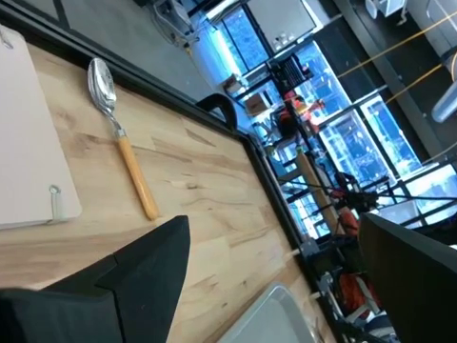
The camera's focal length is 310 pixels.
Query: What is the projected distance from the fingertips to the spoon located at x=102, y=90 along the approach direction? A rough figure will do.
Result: Approximately 10 in.
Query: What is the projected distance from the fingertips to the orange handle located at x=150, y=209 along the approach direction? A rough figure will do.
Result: Approximately 8 in.
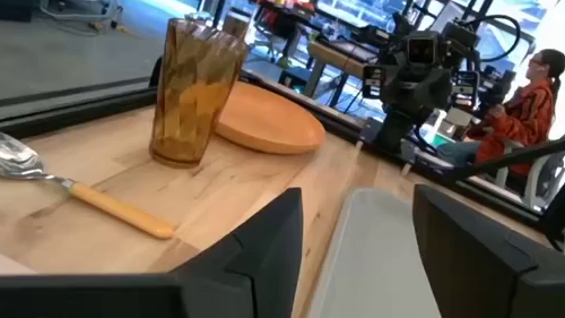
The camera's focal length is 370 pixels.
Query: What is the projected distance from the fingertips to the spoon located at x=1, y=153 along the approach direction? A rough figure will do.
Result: Approximately 8 in.
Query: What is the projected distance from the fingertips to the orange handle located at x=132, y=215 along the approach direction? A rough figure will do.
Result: Approximately 7 in.
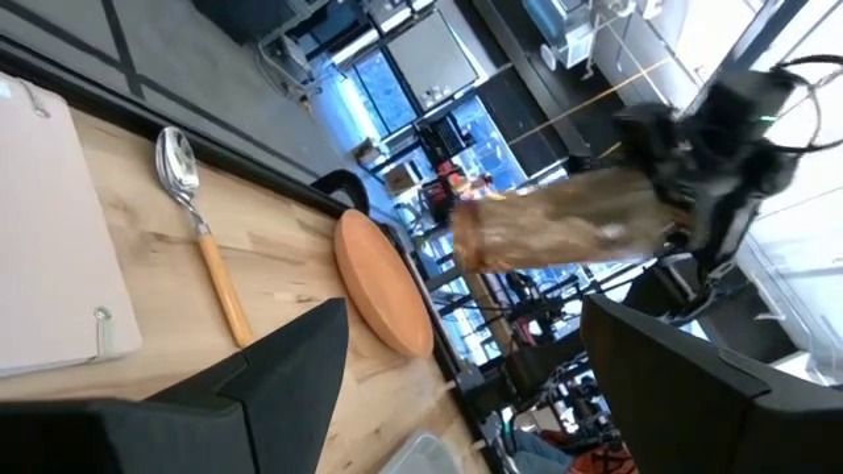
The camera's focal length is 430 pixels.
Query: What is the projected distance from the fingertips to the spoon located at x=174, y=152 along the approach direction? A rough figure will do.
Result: Approximately 10 in.
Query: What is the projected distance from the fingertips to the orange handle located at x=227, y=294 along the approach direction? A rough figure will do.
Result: Approximately 8 in.
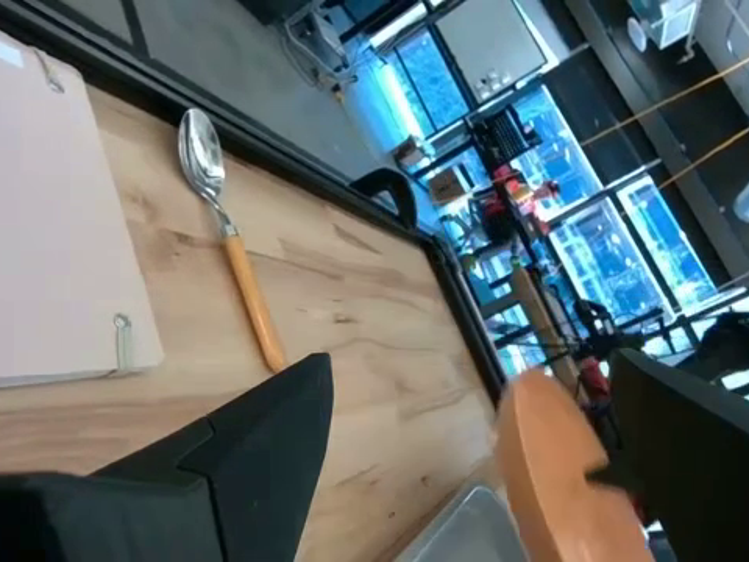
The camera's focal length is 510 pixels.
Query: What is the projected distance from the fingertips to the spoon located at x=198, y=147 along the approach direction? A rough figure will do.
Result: Approximately 10 in.
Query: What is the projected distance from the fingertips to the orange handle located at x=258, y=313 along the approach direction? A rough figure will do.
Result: Approximately 8 in.
